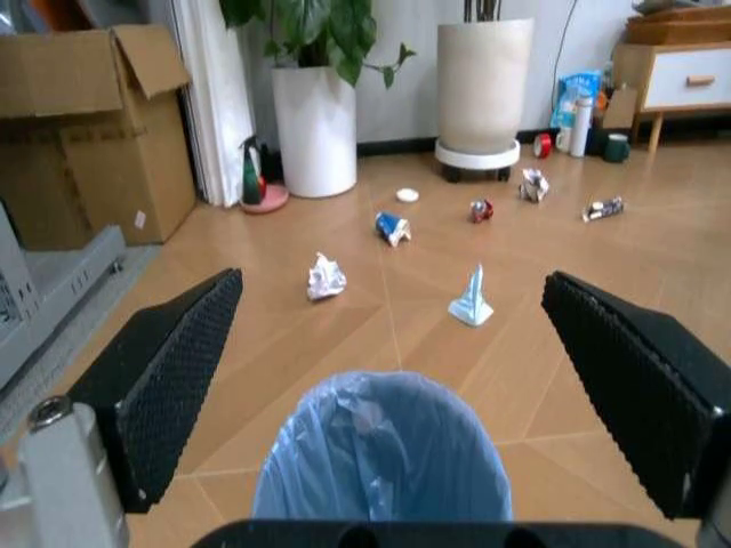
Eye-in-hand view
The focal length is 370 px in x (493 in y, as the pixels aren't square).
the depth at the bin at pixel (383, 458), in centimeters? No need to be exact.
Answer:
46 cm
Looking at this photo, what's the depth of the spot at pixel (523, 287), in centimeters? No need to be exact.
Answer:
105 cm
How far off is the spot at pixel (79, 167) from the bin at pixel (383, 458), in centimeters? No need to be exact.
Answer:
135 cm
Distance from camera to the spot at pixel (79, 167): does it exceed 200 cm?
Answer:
no
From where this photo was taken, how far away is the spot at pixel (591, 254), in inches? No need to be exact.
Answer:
46 in
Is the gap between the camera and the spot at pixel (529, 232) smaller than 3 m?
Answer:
yes
